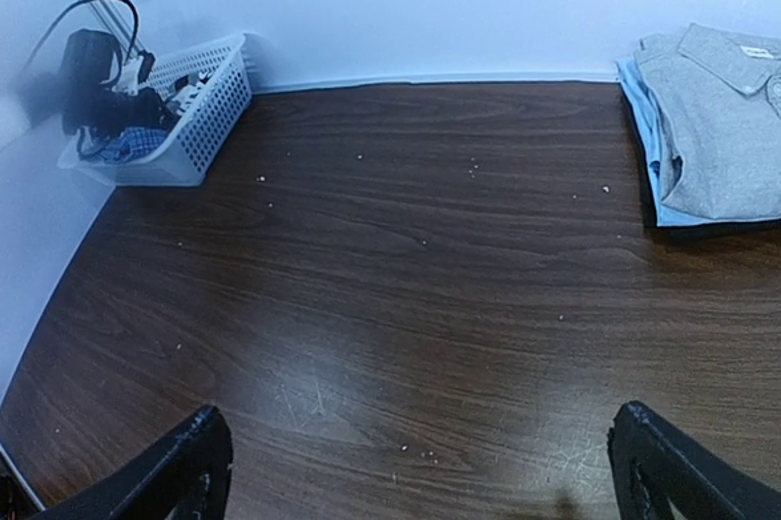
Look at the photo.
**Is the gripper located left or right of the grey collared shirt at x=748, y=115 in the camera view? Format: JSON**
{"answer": "left"}

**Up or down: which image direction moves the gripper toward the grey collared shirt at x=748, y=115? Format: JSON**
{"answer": "up"}

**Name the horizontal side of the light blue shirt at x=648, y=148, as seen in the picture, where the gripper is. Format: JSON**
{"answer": "left"}

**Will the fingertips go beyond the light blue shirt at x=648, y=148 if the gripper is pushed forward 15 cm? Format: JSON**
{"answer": false}

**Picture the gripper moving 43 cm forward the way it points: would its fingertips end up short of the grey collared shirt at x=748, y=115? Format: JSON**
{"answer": false}

